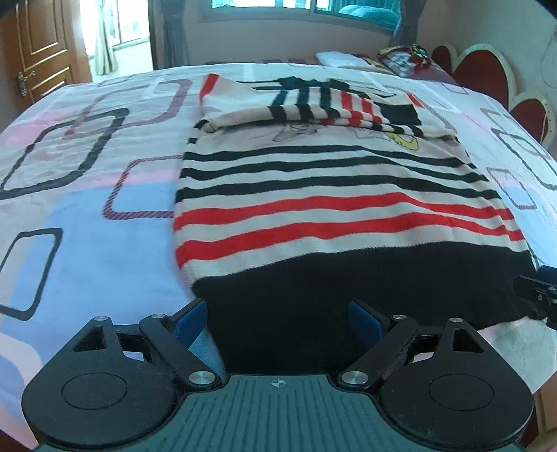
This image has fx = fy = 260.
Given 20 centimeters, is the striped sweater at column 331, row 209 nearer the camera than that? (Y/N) N.
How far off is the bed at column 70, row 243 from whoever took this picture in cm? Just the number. 19.7
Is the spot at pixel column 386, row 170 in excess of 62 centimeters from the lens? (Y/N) N.
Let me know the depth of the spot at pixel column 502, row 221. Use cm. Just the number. 24.5
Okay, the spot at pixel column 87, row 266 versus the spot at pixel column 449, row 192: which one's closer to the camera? spot at pixel column 87, row 266
